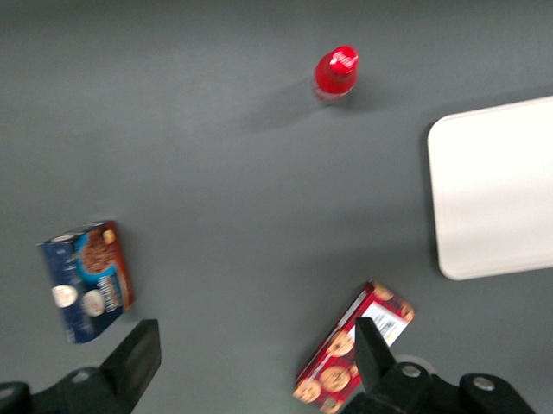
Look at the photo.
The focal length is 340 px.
How far does the camera sit from the spot at (229,36)? Round it.
Answer: 0.48 m
How far does the camera sit from the spot at (463,26)? Round it.
Answer: 0.47 m
How far does the camera sit from the spot at (113,281)? Round it.
Answer: 0.51 m
How far does the camera sit from the spot at (26,15)? Round it.
Answer: 0.49 m
